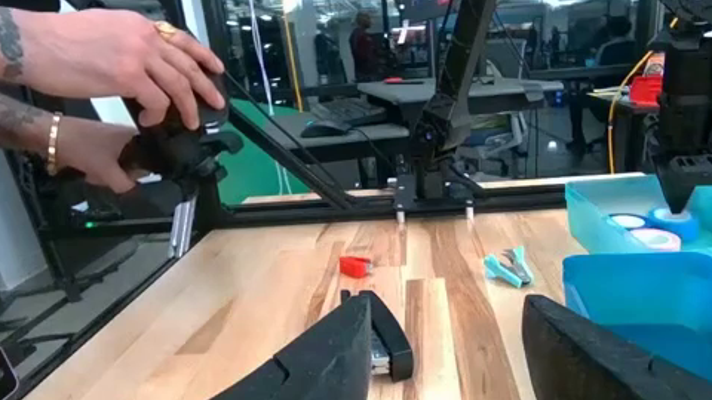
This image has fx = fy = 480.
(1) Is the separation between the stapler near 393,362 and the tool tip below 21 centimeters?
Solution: no
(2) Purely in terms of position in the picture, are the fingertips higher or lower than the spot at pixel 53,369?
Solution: higher
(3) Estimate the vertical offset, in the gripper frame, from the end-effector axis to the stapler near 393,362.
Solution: 17.1 centimeters down
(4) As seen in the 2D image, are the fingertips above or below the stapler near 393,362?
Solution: above
